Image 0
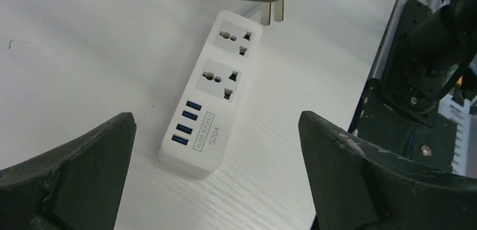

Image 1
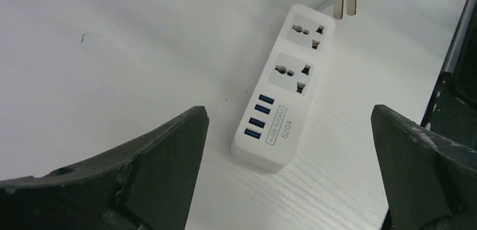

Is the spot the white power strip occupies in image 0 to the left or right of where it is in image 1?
left
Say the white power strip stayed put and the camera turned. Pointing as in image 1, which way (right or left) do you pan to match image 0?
right
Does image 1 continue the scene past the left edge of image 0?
yes
